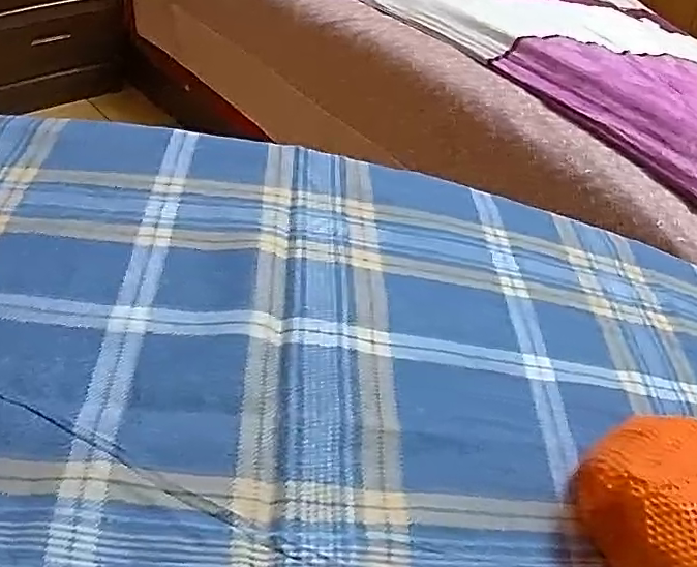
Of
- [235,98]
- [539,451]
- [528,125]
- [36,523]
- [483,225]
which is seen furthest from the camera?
[235,98]

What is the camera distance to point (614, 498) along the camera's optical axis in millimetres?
170

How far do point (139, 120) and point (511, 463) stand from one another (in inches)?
57.06

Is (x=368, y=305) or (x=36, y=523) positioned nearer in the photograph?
(x=36, y=523)

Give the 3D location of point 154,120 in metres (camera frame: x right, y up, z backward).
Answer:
(-0.453, 0.410, -1.459)

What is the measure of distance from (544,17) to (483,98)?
1.640 ft

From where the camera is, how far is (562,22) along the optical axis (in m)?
1.185

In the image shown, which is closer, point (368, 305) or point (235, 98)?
point (368, 305)

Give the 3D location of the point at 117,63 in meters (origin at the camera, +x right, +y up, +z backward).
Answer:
(-0.575, 0.598, -1.512)

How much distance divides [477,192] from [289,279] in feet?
0.452

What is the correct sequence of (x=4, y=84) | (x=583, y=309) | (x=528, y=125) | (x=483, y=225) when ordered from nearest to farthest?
(x=583, y=309) < (x=483, y=225) < (x=528, y=125) < (x=4, y=84)

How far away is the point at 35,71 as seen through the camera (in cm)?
136.9

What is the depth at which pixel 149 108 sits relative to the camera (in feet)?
4.974

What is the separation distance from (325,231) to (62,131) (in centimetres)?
14.4

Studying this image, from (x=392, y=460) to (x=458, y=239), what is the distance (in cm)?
13.6

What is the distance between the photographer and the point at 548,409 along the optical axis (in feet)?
0.729

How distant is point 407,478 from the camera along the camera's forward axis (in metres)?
0.183

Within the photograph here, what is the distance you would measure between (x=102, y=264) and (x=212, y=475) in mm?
99

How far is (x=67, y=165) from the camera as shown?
0.269 meters

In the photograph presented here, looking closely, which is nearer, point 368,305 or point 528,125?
point 368,305

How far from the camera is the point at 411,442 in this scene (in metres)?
0.194

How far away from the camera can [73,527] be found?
0.471 feet

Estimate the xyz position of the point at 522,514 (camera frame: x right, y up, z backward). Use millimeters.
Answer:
(55, -70, -183)
